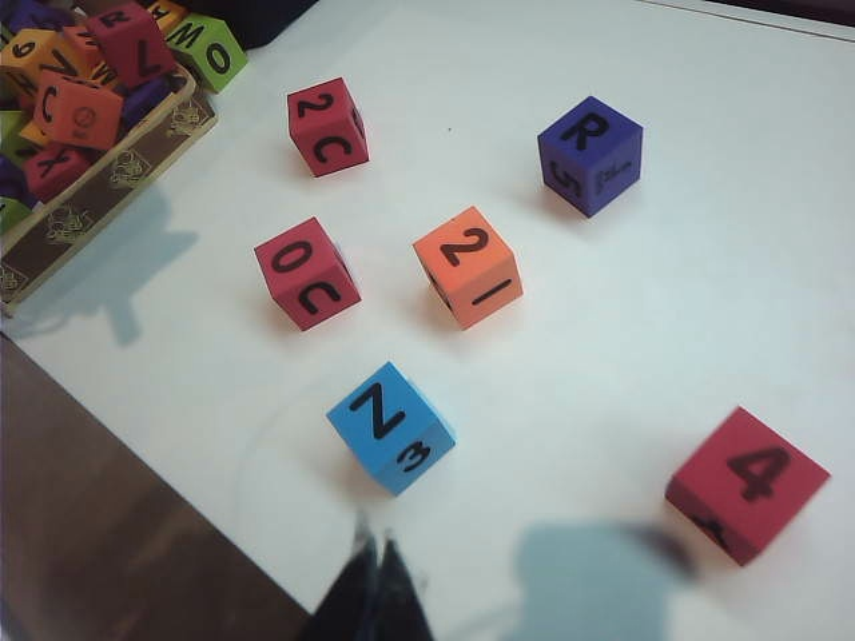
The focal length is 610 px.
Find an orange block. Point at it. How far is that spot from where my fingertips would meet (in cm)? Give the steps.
Where the fingertips would meet: at (378, 554), depth: about 9.6 cm
Orange block: at (468, 261), depth: about 39.0 cm
Forward = object depth - fingertip depth = 39.0 - 9.6 = 29.4 cm
Right of the fingertips: about 3.0 cm
Down from the fingertips: about -7.4 cm
Distance = sqrt(forward^2 + right^2 + down^2) = sqrt(29.4^2 + 3.0^2 + (-7.4)^2) = 30.5 cm
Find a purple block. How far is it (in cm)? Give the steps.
Location: (592, 147)
Opposite edges: (550, 187), (633, 121)
Apparent size = sqrt((633 - 550)^2 + (187 - 121)^2) = 106 px
Actual size: about 7.3 cm
Distance from the camera = focal length * actual size / apparent size = 610 * 7.3 / 106 = 42.0 cm
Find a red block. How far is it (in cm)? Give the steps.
Location: (746, 481)
Opposite edges: (703, 530), (784, 439)
Apparent size = sqrt((784 - 703)^2 + (530 - 439)^2) = 122 px
Actual size: about 6.2 cm
Distance from the camera = focal length * actual size / apparent size = 610 * 6.2 / 122 = 31.0 cm
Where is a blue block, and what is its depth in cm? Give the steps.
Location: (390, 426)
Opposite edges: (357, 389), (426, 469)
Apparent size = sqrt((426 - 357)^2 + (469 - 389)^2) = 106 px
Actual size: about 6.5 cm
Distance from the camera = focal length * actual size / apparent size = 610 * 6.5 / 106 = 37.4 cm
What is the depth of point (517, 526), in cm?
35.3
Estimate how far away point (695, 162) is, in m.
0.45
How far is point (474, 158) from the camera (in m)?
0.50
